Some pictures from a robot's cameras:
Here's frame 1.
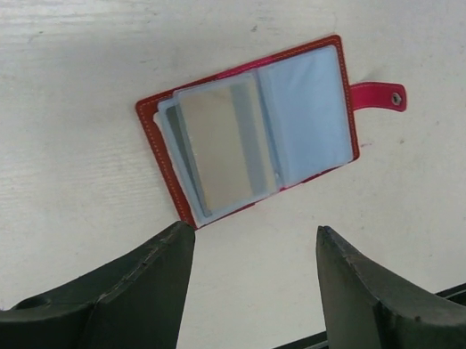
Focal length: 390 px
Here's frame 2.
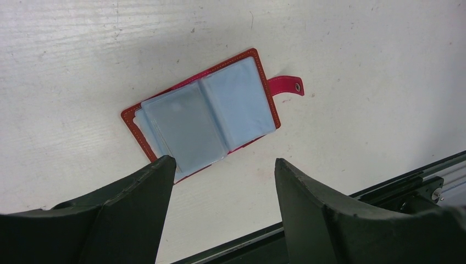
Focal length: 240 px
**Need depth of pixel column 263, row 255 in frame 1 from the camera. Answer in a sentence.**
I'd say 33.0 centimeters.

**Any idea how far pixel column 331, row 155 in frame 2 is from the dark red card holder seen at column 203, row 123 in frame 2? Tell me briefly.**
Straight line: 21.7 centimeters.

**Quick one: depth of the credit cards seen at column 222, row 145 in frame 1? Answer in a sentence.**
I'd estimate 28.2 centimeters.

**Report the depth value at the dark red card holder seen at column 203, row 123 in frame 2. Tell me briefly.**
About 26.3 centimeters from the camera.

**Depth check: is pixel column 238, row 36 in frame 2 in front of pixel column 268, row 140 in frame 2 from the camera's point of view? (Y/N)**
Y.

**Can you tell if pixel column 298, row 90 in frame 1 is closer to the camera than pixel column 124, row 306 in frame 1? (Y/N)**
N.

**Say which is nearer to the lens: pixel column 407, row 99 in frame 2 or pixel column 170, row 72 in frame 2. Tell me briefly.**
Pixel column 170, row 72 in frame 2, I think.

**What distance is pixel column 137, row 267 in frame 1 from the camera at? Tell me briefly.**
Roughly 9.8 centimeters.

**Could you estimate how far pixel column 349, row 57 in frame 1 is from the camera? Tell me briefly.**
Around 30.1 centimeters.

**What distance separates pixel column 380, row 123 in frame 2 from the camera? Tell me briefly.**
Close to 38.1 centimeters.

